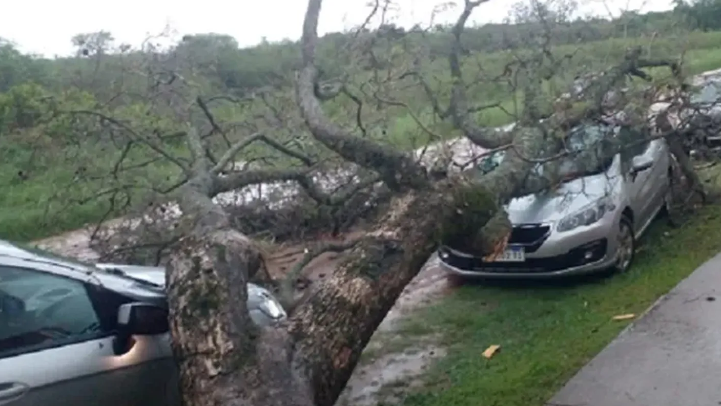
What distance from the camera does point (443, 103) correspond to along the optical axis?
11819 millimetres

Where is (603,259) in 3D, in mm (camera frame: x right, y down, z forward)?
(2241, 520, 9287)

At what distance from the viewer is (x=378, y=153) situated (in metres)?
7.26

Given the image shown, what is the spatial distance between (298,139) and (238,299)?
5183mm

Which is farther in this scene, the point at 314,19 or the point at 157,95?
the point at 157,95

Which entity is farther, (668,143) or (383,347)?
(668,143)

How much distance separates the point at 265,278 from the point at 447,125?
3556 millimetres

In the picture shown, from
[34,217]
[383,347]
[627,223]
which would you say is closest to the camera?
[383,347]

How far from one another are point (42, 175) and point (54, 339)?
469 inches

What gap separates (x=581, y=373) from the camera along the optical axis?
6.53 meters

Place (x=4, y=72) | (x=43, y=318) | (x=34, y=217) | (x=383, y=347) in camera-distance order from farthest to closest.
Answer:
(x=4, y=72), (x=34, y=217), (x=383, y=347), (x=43, y=318)

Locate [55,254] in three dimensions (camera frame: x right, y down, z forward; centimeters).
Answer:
(-163, 28, 535)

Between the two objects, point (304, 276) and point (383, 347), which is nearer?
point (383, 347)

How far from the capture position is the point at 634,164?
10440 millimetres

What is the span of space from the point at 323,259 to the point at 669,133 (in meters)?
4.05

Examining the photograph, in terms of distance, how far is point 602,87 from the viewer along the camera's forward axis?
10738 mm

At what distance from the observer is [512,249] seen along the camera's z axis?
9.35 m

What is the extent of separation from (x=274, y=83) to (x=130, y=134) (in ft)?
11.3

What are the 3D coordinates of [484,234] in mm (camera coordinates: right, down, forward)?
(945, 238, 7667)

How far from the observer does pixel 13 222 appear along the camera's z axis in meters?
16.1

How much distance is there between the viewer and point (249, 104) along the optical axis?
36.1 ft

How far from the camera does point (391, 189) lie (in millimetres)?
7439

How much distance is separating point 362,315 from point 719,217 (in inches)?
275
